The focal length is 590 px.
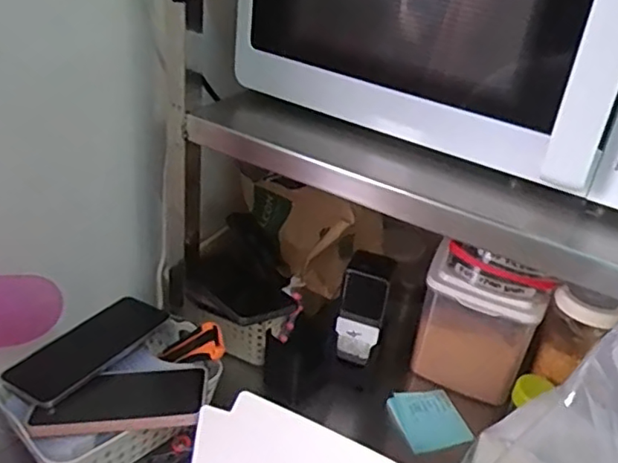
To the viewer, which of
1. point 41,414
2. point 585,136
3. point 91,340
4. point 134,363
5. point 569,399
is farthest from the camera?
point 91,340

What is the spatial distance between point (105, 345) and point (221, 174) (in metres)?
0.242

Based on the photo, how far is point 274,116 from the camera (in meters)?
0.592

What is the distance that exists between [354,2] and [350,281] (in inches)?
11.60

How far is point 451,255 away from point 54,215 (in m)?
0.477

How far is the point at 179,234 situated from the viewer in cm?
64.5

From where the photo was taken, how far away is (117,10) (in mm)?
541

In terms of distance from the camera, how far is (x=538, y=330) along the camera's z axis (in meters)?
0.657

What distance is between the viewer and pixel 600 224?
48.2cm

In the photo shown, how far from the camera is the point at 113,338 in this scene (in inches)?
27.75

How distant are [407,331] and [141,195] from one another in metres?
0.384

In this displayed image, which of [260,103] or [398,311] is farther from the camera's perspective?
[398,311]

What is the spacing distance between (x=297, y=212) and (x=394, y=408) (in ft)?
0.834

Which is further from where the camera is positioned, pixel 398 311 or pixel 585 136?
pixel 398 311

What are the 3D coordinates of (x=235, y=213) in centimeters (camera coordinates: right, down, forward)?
(-9.2, -2.3, 74.3)

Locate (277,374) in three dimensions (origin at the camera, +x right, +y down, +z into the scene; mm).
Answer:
(-38, 171, 720)

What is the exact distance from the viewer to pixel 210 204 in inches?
29.75

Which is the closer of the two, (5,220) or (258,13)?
(258,13)

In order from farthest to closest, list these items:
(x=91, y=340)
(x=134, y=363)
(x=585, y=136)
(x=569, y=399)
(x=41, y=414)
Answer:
(x=91, y=340) → (x=134, y=363) → (x=41, y=414) → (x=585, y=136) → (x=569, y=399)

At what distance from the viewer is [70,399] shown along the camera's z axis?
582 mm

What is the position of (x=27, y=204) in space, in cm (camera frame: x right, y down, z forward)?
(-32.7, -3.3, 70.0)

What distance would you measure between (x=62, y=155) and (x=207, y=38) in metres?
0.229

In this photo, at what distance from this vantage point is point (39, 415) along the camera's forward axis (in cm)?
55.7
